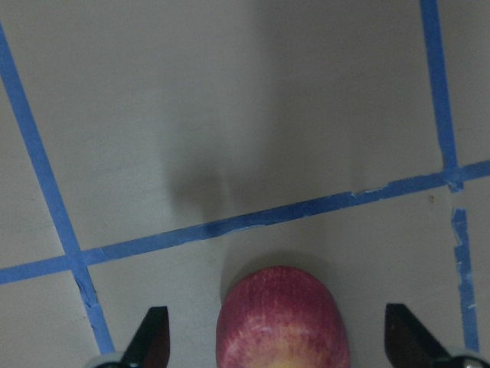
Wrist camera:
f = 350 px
To land the fingertips on the apple at column 279, row 320, translate the gripper 0.4 centimeters right, 1.0 centimeters down and 1.4 centimeters forward.
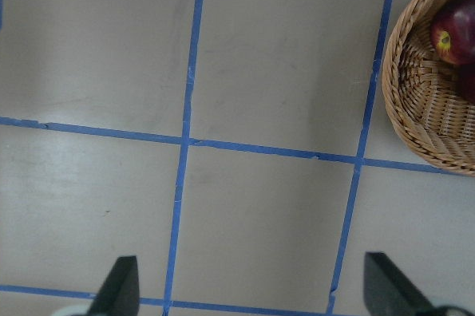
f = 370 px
To land the fingertips on the apple at column 453, row 25, translate the gripper 24.8 centimeters right, 14.5 centimeters up and 27.4 centimeters forward.
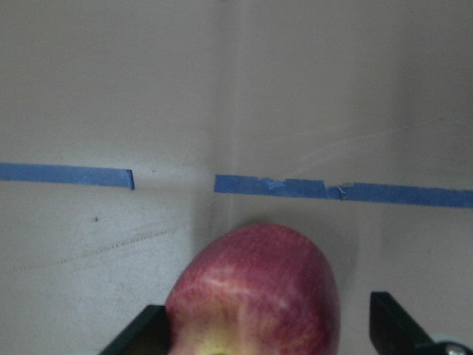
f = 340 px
To land the fingertips on the apple at column 256, row 293, translate the gripper 0.4 centimeters left, 1.2 centimeters up and 1.9 centimeters back.
